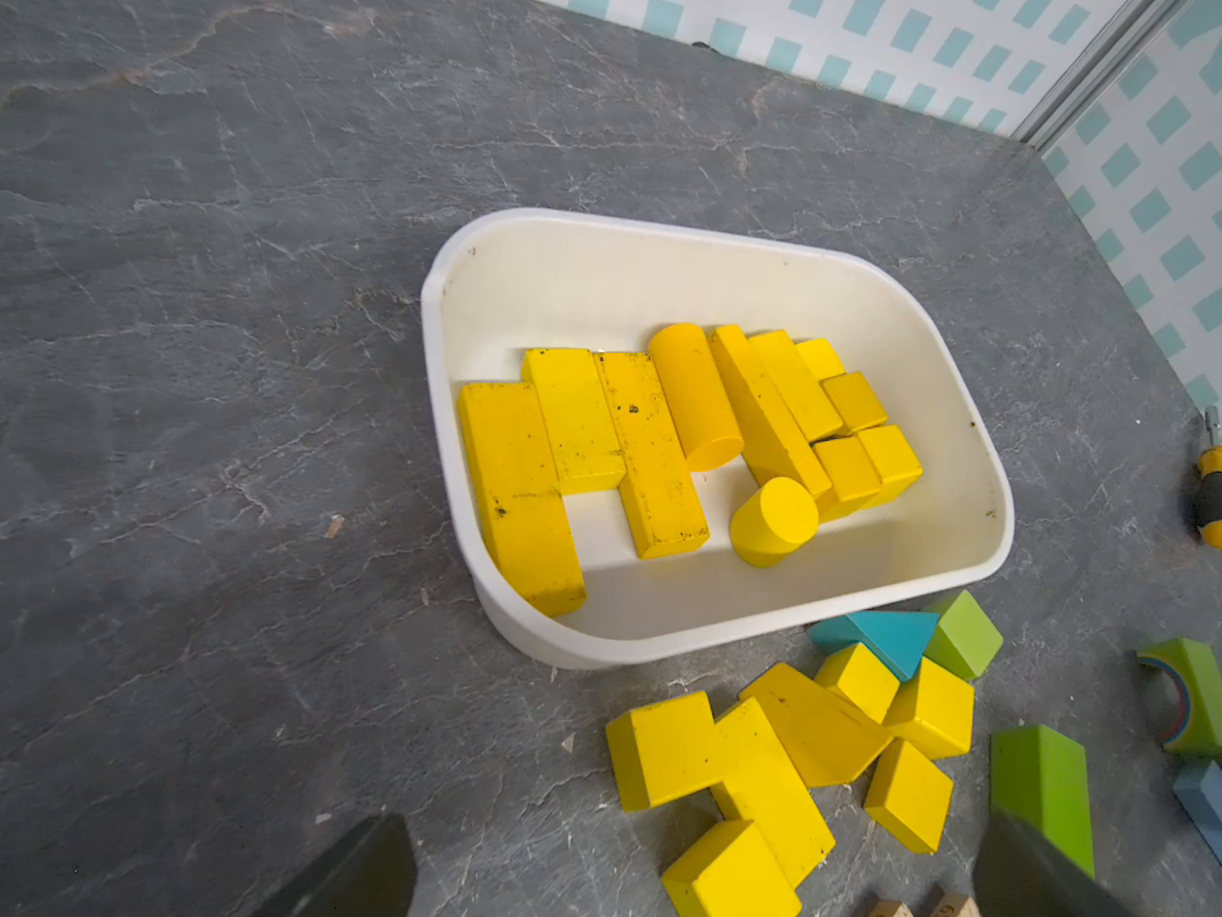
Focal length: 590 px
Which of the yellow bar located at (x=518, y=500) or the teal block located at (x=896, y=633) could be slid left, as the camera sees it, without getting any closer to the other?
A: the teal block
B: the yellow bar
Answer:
B
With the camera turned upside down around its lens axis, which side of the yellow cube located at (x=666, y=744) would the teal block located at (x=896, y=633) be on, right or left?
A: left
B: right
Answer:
A
